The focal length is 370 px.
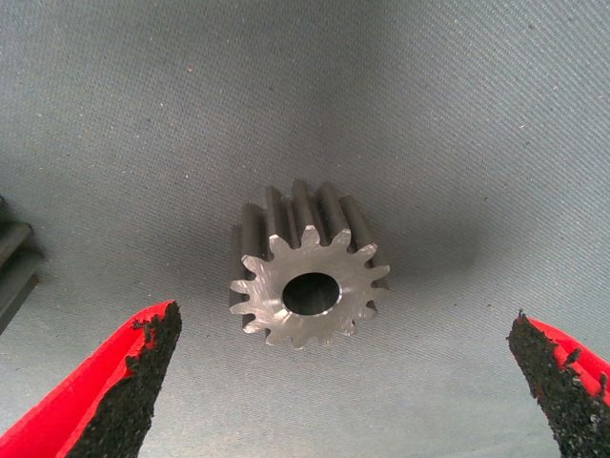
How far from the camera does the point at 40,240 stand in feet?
0.343

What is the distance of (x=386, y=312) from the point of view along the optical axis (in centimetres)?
14.2

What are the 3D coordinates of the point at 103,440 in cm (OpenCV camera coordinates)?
(-3.6, 3.5, 6.3)

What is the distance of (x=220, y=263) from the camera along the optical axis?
11.8 centimetres

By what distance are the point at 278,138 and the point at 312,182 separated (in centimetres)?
1.6

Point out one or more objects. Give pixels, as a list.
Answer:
- smaller gear (306,276)

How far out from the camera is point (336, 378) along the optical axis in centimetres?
16.1

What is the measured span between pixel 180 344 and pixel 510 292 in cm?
12.8

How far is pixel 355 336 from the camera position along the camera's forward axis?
0.148 m

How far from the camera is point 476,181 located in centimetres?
11.4

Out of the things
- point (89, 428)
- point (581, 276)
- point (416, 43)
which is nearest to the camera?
point (89, 428)

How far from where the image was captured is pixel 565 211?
126mm

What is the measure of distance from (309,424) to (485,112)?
0.155 meters

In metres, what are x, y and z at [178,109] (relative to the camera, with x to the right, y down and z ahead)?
(-0.033, -0.031, 0.091)

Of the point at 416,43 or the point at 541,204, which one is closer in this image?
the point at 416,43

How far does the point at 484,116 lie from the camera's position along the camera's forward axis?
103 mm

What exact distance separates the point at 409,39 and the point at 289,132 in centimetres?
3.7

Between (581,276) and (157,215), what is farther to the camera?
(581,276)
